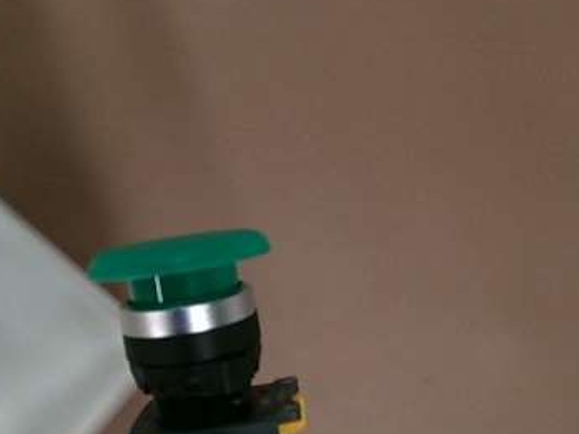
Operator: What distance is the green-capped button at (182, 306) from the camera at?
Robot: 126 mm.
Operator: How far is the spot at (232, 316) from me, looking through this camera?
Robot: 130 mm.
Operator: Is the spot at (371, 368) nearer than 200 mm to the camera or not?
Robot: No.
